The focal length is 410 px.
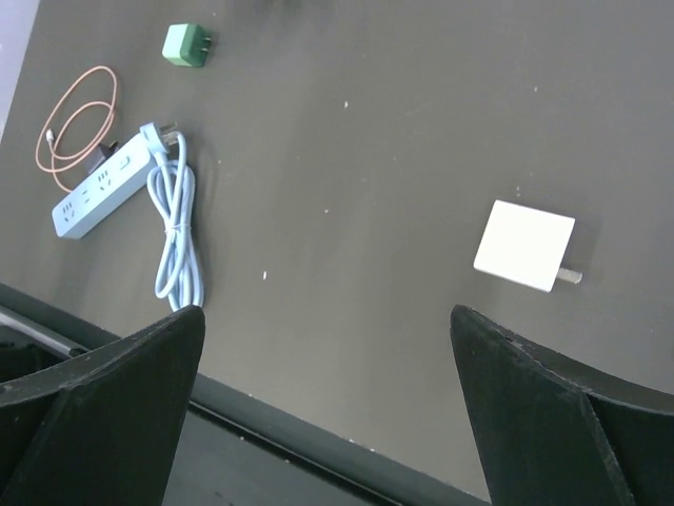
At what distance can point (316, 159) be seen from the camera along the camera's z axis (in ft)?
1.337

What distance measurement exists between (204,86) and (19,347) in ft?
1.340

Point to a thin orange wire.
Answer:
(75,116)

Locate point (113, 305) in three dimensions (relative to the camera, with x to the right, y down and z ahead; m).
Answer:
(-0.271, 0.059, 0.496)

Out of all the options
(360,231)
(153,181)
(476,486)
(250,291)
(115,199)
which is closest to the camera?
(476,486)

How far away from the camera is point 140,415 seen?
10.0 cm

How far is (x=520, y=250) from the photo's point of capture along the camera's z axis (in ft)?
0.966

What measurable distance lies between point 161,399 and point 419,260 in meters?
0.272

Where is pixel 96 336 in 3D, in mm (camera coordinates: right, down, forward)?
(-298, 99, 506)

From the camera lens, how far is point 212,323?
43.3cm

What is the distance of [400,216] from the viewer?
0.365 meters

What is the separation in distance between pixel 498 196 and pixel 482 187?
0.015 m

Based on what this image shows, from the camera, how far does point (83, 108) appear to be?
56.5 cm

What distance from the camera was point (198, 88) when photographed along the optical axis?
1.590ft

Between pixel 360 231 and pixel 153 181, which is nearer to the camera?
pixel 360 231

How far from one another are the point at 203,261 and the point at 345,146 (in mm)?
197

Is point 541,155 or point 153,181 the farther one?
point 153,181

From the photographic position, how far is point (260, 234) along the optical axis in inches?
16.65
